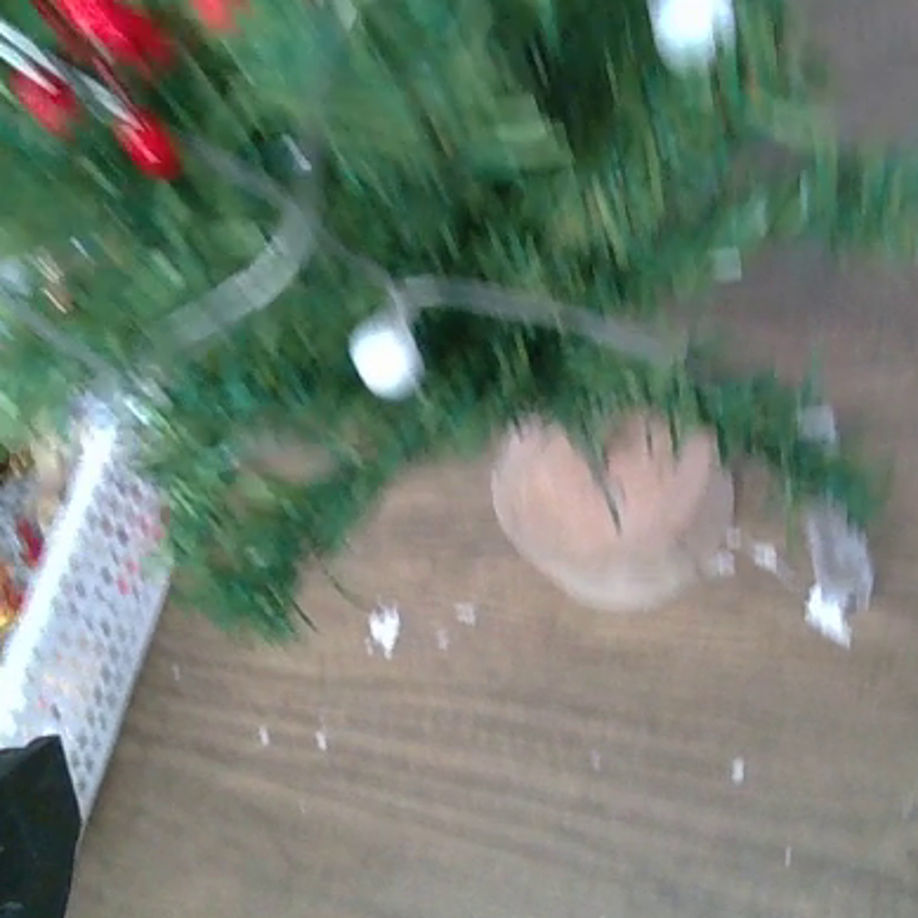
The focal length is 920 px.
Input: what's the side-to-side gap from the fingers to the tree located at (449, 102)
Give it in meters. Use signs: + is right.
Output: -0.018
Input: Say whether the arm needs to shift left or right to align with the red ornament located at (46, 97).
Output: left
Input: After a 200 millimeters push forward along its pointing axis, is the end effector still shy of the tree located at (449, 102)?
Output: No
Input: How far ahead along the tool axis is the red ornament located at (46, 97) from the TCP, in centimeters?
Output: 10.0
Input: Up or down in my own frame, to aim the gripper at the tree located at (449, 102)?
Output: up
